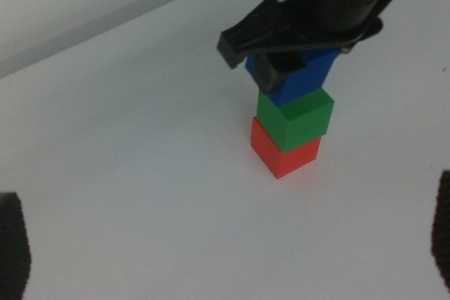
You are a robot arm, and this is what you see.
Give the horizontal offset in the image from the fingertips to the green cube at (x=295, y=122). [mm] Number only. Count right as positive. 73
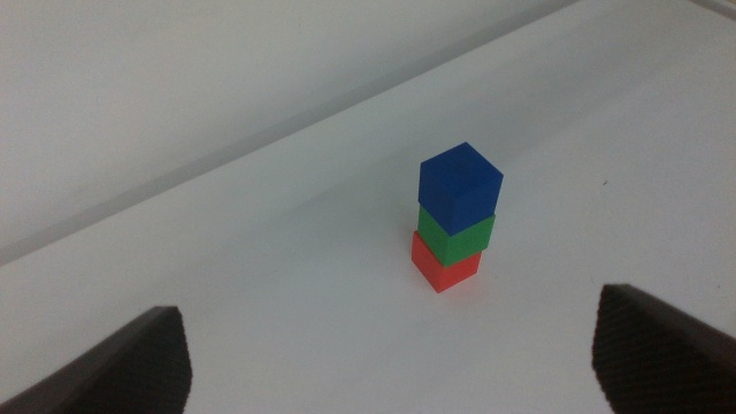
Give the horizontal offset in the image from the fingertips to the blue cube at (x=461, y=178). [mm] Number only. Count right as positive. 72
